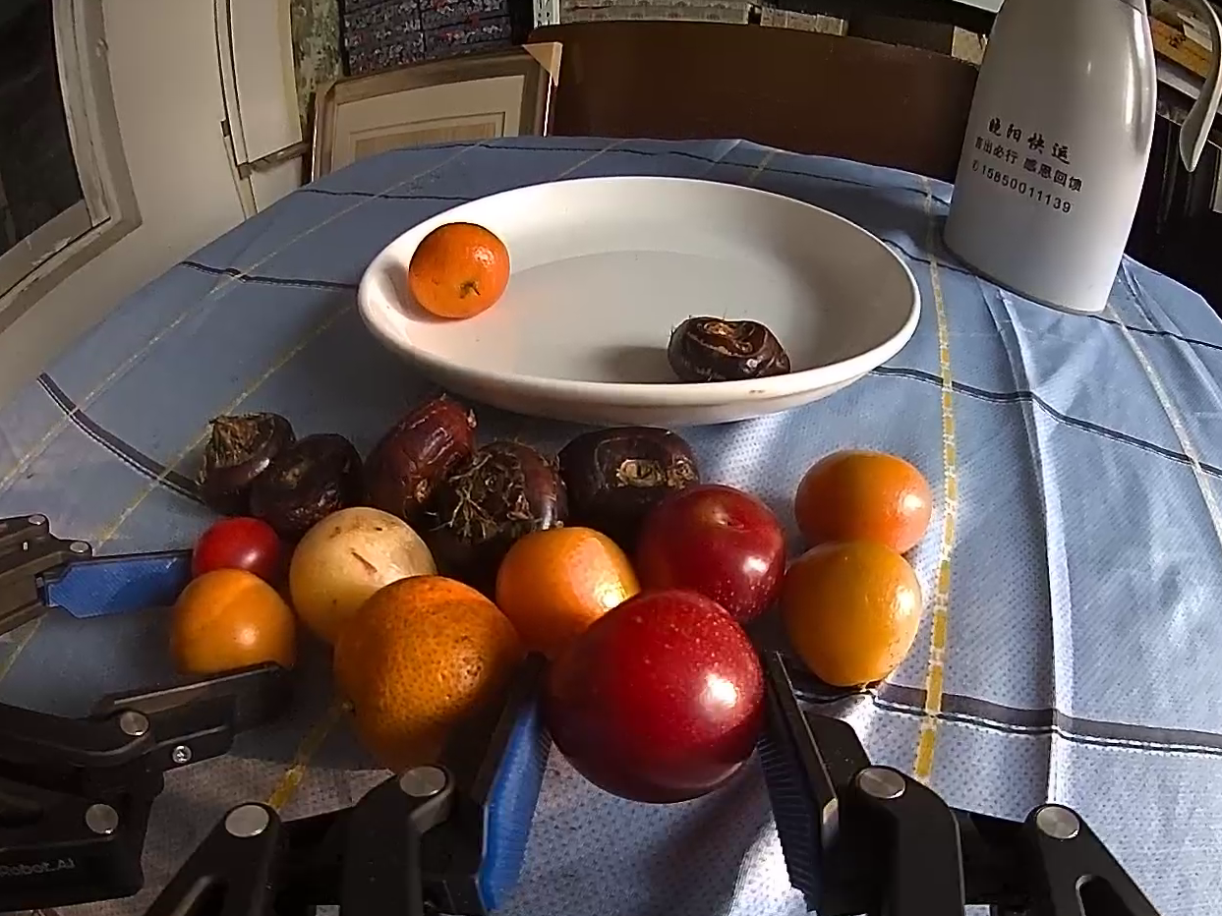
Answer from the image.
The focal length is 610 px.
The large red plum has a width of 3.9 centimeters.
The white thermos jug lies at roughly 24.7 centimeters from the camera.
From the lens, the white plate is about 18.8 centimeters away.
